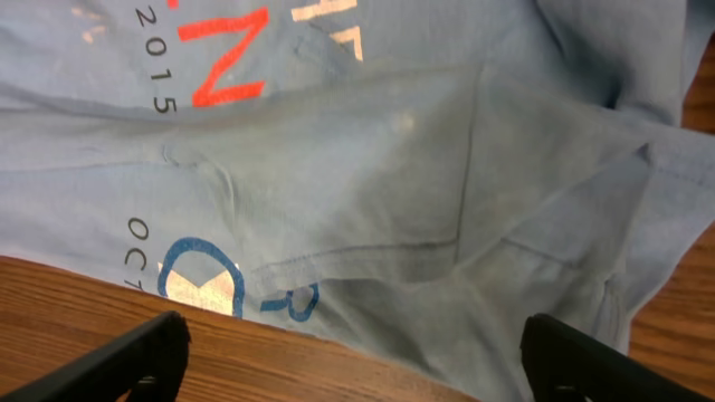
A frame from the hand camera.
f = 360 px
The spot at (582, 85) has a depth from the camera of 0.15 m.
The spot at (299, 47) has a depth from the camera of 0.18 m.
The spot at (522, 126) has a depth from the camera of 0.16 m.
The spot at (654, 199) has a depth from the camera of 0.14 m.
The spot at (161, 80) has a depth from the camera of 0.21 m.
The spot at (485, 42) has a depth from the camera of 0.16 m.
